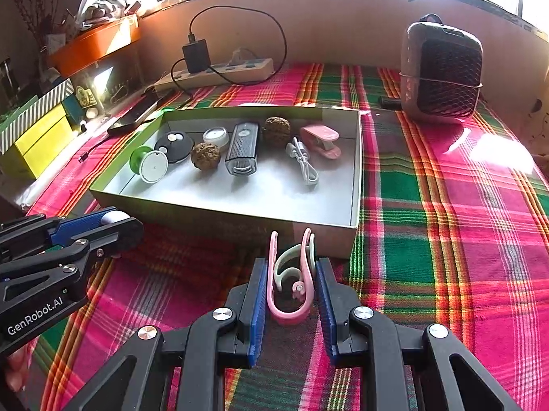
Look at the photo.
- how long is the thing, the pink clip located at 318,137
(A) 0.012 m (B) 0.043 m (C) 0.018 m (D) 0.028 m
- B
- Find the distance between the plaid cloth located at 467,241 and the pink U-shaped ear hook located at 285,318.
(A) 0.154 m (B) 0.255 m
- A
